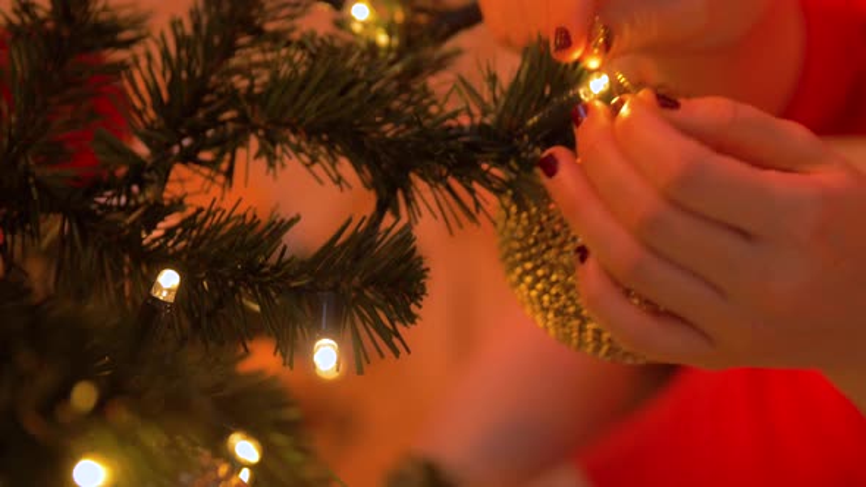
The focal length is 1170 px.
Estimate the distance from the camera to the gold glitter ornament ball. [mm] Number only. 388
